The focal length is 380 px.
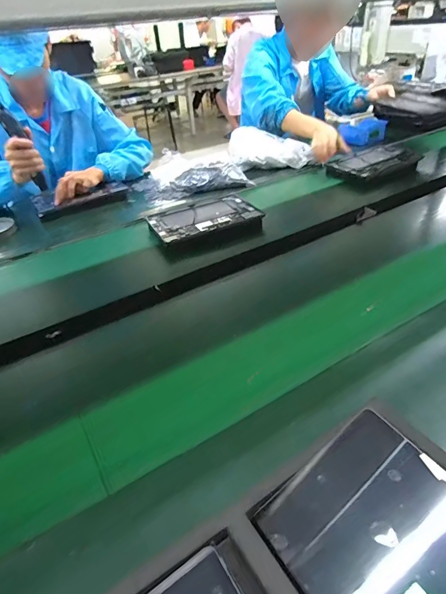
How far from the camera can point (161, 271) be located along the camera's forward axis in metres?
0.94

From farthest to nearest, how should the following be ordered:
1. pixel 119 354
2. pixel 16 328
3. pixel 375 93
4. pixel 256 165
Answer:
pixel 375 93
pixel 256 165
pixel 16 328
pixel 119 354

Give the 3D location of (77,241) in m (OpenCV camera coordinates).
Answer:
(-0.345, -0.130, 0.889)

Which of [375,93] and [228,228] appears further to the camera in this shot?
[375,93]

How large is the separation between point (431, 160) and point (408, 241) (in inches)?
10.63

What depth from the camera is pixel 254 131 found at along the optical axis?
1182 millimetres

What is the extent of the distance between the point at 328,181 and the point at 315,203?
7.3 centimetres

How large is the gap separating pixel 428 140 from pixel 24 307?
61.67 inches

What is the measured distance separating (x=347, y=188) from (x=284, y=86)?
0.53m

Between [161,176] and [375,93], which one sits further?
[375,93]

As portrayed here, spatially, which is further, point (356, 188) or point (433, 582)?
point (356, 188)

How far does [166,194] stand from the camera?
1053 mm

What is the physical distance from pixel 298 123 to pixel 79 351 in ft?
3.03

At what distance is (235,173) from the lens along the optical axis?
1080mm

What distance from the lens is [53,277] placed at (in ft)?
2.90

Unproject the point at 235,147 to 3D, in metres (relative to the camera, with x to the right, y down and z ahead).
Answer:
(0.038, -0.468, 1.177)

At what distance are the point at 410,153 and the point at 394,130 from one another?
2.035 ft

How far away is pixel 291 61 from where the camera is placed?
4.553 ft

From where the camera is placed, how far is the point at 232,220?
86.5 centimetres

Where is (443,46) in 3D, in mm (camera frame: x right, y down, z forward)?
(895, -1016, 1528)

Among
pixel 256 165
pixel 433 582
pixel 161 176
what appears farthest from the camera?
pixel 256 165

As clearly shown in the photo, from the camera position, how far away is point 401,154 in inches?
43.13

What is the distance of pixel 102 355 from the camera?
0.71 m
